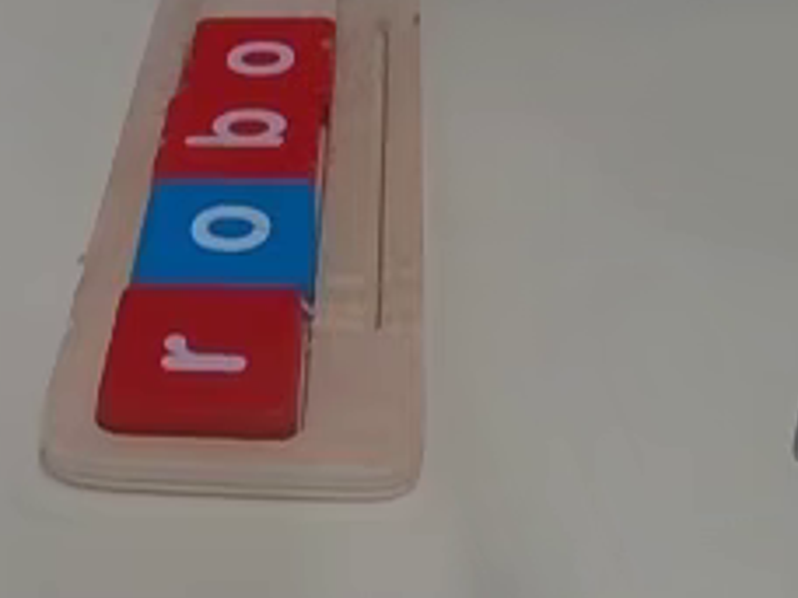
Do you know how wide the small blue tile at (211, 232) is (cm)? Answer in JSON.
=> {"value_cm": 2.8}
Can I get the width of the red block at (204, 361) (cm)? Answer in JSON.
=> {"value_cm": 2.9}
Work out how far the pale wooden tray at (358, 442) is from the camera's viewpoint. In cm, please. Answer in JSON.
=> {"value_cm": 19.5}
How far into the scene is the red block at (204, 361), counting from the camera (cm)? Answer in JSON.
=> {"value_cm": 20.1}
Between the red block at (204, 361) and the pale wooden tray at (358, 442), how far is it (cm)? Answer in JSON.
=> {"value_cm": 2.5}
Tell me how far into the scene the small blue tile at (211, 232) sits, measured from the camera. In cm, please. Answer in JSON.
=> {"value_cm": 22.2}
